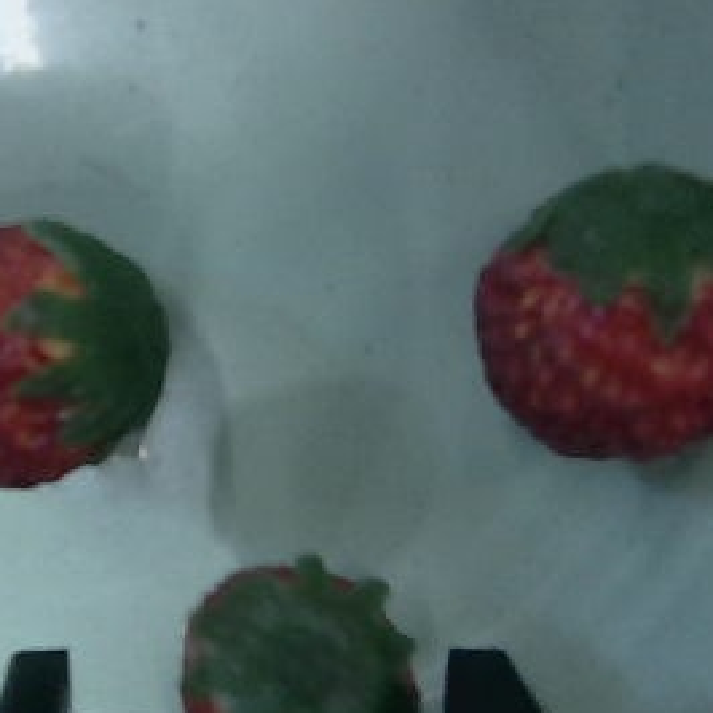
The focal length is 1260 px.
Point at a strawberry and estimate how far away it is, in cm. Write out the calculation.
Position in the image: (623, 304)
Opposite edges: (624, 170), (624, 457)
Apparent size = 457 - 170 = 287 px
Real size ≈ 3.1 cm
Depth = focal length × real size / apparent size = 1260 × 3.1 / 287 = 13.6 cm
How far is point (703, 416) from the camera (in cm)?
13.4
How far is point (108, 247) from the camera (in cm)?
14.8
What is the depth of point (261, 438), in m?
0.167
